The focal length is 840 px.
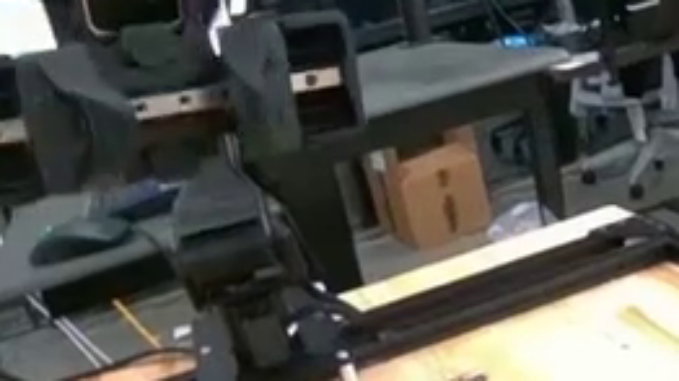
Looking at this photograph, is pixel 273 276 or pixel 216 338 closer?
pixel 273 276

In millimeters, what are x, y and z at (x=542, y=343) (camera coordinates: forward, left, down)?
(655, -163, 122)

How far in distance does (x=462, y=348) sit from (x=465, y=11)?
3137 millimetres

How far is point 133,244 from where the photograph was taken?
39.37 inches

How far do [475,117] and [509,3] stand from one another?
272.3 cm

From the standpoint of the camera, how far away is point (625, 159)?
11.513ft

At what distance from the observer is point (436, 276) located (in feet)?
2.733

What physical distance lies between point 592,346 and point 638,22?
1887mm

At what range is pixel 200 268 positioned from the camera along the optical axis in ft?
2.115

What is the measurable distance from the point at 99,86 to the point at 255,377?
0.368 metres

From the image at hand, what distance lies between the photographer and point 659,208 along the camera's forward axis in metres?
3.284

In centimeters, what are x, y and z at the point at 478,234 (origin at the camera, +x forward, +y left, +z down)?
(338.9, -56.6, 17.9)

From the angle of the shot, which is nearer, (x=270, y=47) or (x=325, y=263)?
(x=270, y=47)

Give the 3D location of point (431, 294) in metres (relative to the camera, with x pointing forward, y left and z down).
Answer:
(0.775, -0.087, 0.096)

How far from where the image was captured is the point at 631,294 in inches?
27.33

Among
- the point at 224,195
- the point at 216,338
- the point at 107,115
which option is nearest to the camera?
the point at 107,115

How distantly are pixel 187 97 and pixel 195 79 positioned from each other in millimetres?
11

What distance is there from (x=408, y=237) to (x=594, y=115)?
99.4 centimetres

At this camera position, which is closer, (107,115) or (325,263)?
(107,115)

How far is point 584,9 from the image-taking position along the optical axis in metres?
2.490

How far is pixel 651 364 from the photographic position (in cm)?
57.7

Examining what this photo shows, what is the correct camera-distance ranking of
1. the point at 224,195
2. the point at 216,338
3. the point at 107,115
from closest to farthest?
1. the point at 107,115
2. the point at 224,195
3. the point at 216,338

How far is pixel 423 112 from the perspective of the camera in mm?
1086
